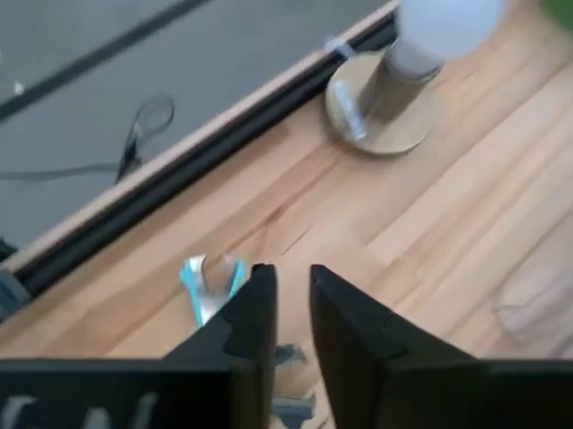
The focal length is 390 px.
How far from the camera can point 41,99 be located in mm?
1287

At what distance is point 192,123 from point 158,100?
157 mm

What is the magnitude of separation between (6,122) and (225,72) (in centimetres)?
77.1

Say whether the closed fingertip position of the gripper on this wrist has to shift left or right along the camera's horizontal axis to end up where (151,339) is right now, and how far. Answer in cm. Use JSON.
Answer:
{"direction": "left", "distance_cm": 10.1}

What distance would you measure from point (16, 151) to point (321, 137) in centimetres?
127.3

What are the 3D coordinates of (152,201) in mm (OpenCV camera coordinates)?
(-107, -10, 299)

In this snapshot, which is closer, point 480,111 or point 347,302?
point 347,302

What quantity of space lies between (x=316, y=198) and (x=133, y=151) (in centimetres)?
107.9

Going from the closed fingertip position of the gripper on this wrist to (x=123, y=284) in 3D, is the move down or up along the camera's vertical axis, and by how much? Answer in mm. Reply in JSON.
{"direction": "down", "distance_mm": 33}

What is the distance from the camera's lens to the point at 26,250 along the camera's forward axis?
0.913 ft

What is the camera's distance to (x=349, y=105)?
1.103 ft

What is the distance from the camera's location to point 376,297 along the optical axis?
302 millimetres

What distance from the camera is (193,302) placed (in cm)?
28.3

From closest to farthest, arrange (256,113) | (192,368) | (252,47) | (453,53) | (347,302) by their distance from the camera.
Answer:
(192,368) → (347,302) → (453,53) → (256,113) → (252,47)

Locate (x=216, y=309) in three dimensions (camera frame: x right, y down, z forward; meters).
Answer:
(-0.052, 0.070, 0.283)

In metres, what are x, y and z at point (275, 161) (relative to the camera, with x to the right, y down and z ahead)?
(-0.011, -0.046, 0.339)

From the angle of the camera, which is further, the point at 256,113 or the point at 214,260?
the point at 256,113

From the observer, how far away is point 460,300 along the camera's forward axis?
1.009ft

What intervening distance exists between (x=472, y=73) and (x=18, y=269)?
1.453 ft

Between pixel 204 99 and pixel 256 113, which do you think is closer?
pixel 256 113

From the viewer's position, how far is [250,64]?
1414 millimetres

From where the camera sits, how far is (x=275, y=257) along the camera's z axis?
1.005 feet

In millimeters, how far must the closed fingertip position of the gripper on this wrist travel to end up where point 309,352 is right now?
191

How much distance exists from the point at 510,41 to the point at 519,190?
177 millimetres

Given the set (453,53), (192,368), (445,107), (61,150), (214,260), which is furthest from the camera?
(61,150)

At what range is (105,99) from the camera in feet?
4.298

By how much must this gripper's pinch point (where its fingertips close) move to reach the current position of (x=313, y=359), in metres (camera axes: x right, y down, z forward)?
(0.017, 0.085, 0.171)
